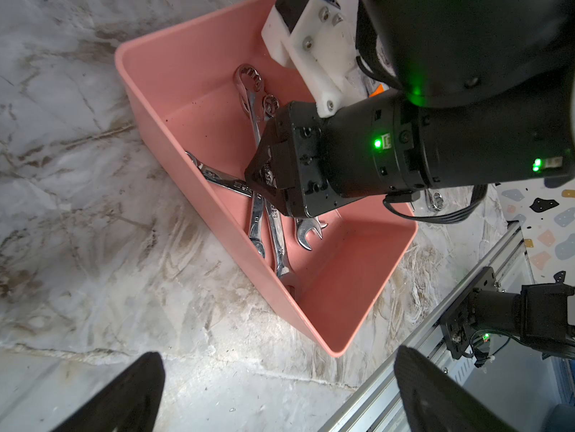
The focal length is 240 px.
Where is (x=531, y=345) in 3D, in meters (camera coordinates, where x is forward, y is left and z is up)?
(0.356, -0.355, -0.177)

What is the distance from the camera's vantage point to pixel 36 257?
159 millimetres

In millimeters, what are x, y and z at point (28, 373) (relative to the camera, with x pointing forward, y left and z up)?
(149, 169, -96)

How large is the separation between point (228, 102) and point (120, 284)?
181 mm

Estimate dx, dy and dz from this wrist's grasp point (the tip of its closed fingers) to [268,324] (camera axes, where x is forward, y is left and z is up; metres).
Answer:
(0.147, 0.017, -0.049)

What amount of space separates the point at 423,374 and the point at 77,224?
0.223 meters

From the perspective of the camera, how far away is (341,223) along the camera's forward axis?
0.302m

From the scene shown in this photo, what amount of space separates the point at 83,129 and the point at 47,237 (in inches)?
3.09

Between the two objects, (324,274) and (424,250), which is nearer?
(324,274)

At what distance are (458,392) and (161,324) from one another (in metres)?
0.199

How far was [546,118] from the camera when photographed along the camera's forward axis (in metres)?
0.087

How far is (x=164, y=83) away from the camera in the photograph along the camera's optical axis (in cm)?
17.4

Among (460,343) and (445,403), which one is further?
(460,343)

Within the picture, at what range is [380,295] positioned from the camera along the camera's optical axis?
0.330 metres

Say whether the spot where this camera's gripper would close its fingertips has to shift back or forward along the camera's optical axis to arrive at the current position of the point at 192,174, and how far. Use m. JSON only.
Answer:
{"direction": "forward", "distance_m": 0.052}

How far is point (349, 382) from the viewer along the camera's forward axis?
11.19 inches

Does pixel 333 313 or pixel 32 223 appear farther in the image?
pixel 333 313

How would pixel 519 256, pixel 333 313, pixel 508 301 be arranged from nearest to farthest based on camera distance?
pixel 333 313
pixel 508 301
pixel 519 256

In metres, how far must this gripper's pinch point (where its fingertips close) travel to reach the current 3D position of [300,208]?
0.082

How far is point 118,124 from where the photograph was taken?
0.638 ft

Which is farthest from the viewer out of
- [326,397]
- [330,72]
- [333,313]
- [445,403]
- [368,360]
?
[368,360]

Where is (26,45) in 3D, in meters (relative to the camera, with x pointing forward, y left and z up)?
(0.171, 0.185, 0.113)

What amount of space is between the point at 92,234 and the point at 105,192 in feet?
0.103

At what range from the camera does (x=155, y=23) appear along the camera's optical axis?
219 millimetres

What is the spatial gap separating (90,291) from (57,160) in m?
0.092

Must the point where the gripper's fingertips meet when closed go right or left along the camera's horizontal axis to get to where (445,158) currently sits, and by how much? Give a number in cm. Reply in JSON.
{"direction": "right", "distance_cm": 7.3}

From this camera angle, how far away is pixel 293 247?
0.262 meters
